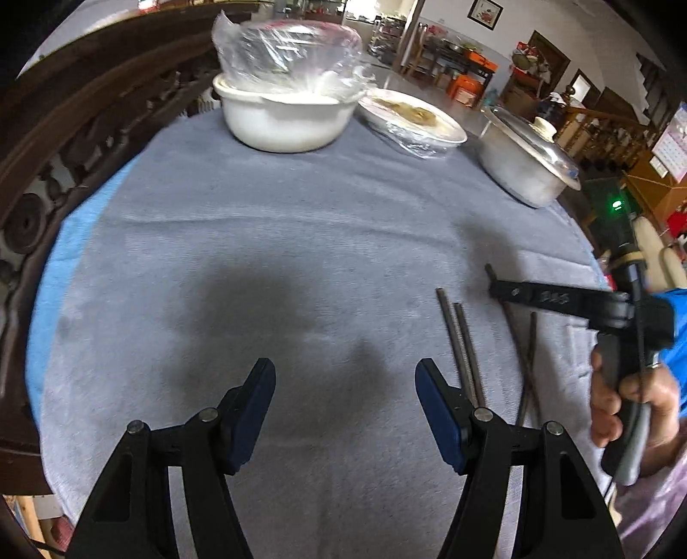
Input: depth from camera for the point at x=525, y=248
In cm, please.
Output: Maybe 29.2 centimetres.
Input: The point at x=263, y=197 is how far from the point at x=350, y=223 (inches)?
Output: I get 3.4 inches.
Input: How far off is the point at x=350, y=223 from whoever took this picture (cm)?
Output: Roughly 23.7 centimetres.
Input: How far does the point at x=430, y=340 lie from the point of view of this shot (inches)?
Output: I'd estimate 7.8 inches.
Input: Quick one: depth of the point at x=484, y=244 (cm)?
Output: Approximately 27.1 centimetres.
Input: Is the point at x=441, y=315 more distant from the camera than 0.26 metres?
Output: nope
